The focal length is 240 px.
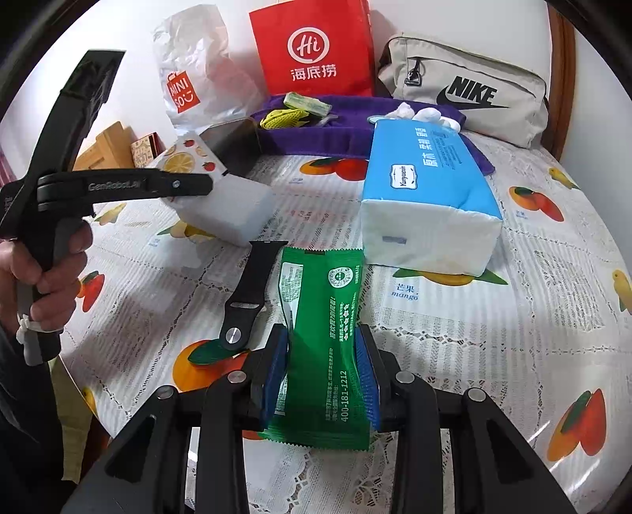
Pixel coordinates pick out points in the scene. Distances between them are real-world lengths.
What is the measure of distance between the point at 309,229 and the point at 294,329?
0.100 meters

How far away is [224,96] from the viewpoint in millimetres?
392

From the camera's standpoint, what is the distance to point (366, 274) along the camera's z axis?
0.533ft

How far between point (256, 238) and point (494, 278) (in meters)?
0.193

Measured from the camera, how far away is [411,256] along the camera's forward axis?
15.1 cm

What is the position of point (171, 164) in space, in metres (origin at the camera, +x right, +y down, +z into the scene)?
(-0.129, -0.090, 0.167)

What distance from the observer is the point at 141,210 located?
0.284 metres

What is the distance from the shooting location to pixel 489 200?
0.385ft

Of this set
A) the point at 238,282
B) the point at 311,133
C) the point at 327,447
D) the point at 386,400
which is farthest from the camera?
the point at 311,133

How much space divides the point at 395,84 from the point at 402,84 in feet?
0.075

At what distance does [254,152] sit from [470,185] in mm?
265

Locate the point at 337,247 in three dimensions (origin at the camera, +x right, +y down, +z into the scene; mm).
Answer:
(12, -16, 184)

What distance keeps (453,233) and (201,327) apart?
0.174m

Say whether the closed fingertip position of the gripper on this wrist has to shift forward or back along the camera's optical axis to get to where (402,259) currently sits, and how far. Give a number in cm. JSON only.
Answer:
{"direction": "forward", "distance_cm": 2.5}

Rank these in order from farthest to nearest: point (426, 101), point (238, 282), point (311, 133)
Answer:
point (426, 101) > point (311, 133) > point (238, 282)

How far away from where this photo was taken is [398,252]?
0.151m

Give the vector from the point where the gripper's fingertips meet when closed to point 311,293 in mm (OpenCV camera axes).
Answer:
(-7, -22, 10)

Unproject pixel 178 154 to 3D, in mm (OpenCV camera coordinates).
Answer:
(-126, -100, 171)

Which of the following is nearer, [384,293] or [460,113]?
[384,293]

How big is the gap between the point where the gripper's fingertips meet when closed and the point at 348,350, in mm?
18

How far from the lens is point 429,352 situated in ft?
0.403

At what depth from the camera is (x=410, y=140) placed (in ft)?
0.547

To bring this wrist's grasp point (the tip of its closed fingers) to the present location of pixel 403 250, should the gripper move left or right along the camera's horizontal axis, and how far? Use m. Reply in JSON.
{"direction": "right", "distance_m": 0.052}

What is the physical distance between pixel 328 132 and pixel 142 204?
298mm

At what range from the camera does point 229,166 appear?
0.235m

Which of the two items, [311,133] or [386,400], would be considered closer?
[386,400]
